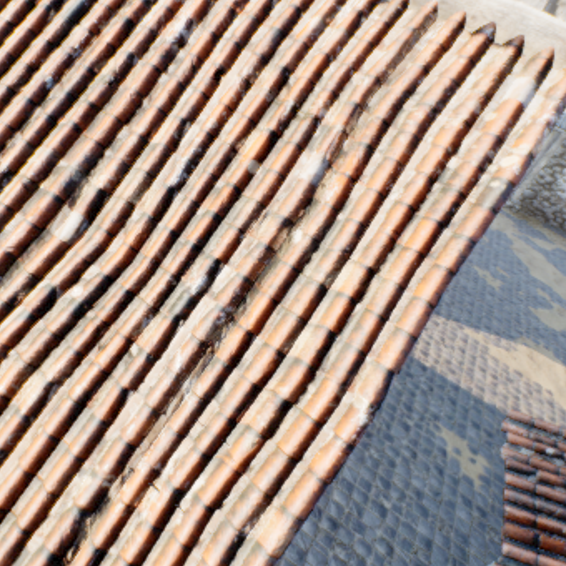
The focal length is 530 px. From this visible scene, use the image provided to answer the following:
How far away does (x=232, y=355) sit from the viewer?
293 centimetres

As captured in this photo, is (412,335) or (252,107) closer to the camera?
(412,335)

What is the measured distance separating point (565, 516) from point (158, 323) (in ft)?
11.8

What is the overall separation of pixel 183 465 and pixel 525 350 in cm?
1286

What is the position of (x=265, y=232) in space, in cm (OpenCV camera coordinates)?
(-12, -30, 312)

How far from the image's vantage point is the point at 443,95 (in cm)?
341

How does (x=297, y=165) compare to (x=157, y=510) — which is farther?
(x=297, y=165)

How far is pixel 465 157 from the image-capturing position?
10.9 ft

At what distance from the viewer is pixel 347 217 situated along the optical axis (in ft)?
10.6

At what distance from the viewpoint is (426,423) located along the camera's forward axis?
10129mm

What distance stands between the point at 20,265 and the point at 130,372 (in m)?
0.98

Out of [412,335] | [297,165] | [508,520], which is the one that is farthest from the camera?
[508,520]

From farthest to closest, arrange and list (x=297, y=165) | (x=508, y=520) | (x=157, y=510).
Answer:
1. (x=508, y=520)
2. (x=297, y=165)
3. (x=157, y=510)

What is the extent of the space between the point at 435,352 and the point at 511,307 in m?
4.67

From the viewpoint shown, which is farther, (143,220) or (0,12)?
(0,12)

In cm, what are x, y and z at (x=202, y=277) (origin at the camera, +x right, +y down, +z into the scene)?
(-47, -4, 301)

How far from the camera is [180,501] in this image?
109 inches

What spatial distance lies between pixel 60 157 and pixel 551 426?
4.97m

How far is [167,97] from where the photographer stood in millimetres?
3324

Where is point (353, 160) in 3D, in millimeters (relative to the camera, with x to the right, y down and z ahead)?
(393, -729, 3261)

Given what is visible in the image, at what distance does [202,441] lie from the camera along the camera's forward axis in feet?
9.23

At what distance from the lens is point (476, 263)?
17.3 meters

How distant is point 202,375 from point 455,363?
10124 mm
